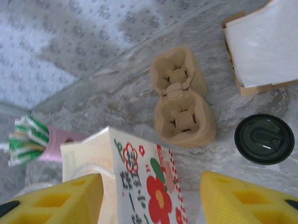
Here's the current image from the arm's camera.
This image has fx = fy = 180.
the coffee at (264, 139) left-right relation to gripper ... right
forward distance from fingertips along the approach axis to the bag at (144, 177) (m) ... 0.172
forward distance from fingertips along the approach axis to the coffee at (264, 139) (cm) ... 18.3
